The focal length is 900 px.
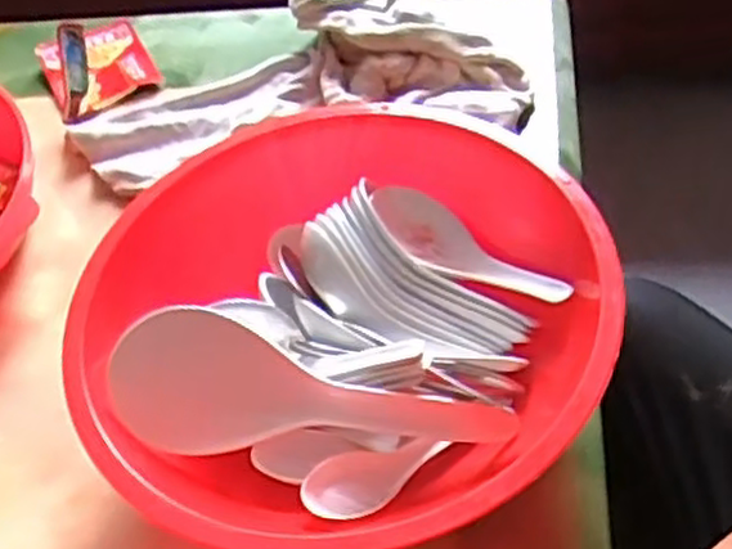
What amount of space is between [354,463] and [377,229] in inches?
4.73

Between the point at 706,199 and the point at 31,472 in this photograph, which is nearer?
the point at 31,472

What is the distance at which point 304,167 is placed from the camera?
502 millimetres

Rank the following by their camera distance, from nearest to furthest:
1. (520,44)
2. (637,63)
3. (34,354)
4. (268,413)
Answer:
1. (268,413)
2. (34,354)
3. (520,44)
4. (637,63)

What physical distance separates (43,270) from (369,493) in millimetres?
263

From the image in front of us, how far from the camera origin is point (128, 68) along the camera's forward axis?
66.9 centimetres

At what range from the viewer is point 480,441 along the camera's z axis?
41.0 centimetres

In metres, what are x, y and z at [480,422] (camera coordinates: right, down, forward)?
(0.053, 0.068, 0.408)

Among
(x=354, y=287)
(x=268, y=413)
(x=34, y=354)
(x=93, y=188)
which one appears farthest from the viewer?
(x=93, y=188)

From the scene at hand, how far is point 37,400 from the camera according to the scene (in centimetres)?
50.9

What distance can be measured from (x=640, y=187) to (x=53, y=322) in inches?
41.05

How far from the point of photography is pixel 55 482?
1.536 feet

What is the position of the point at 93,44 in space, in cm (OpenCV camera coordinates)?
(-19.7, -16.7, 69.1)

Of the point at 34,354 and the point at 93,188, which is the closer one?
the point at 34,354

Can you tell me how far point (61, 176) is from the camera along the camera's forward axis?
618 millimetres

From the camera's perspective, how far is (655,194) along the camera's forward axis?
1.379 meters

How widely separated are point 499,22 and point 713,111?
29.71 inches

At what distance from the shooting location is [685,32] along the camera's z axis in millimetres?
1244

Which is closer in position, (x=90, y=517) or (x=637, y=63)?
(x=90, y=517)

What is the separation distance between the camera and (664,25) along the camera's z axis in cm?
122.5

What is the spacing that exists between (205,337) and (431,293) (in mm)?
116

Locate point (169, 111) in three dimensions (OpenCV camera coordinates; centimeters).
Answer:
(-12.9, -10.7, 62.1)

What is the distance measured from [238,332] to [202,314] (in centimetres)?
1.8
